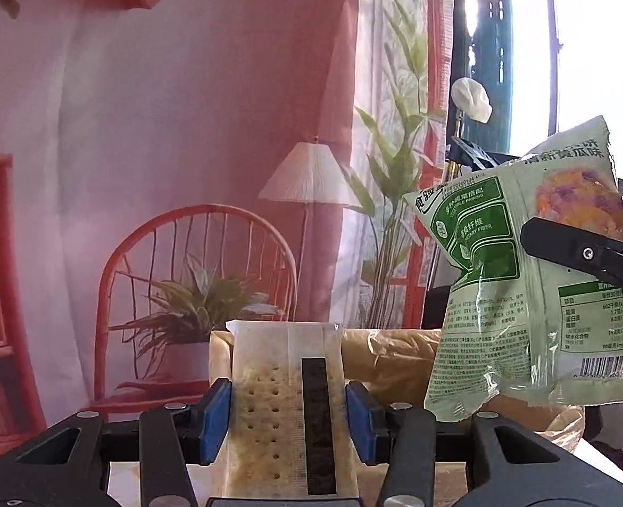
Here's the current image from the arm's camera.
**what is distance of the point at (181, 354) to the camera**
26.6 inches

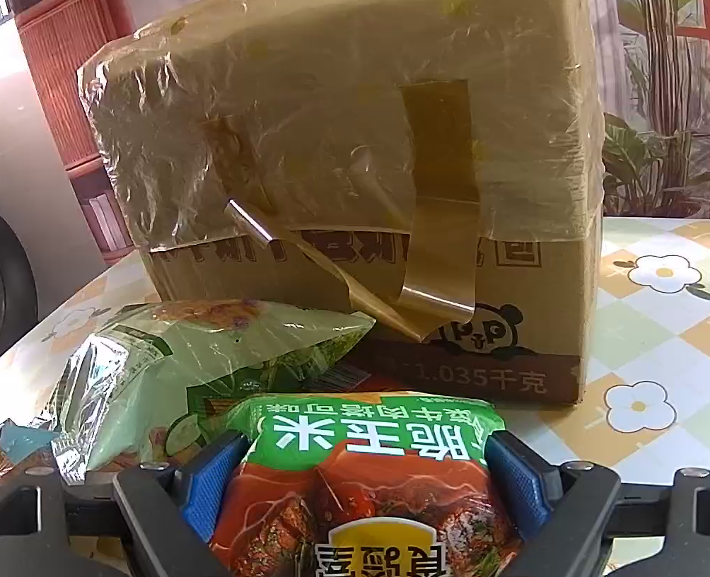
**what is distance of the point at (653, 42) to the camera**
27.7 inches

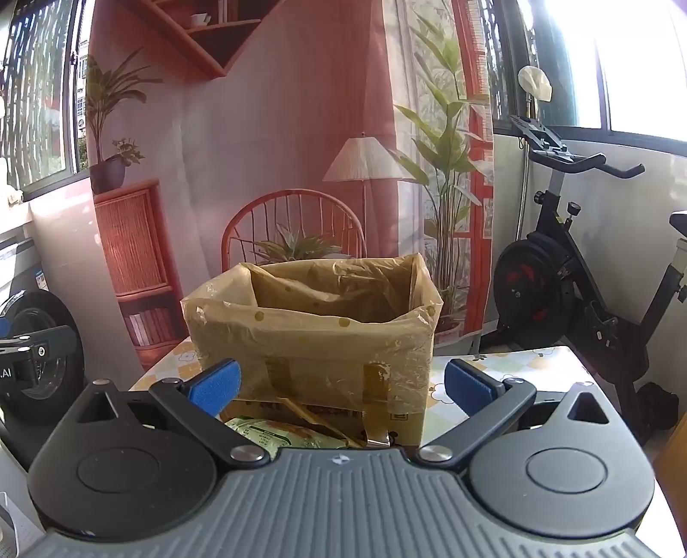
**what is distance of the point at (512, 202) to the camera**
54.3 inches

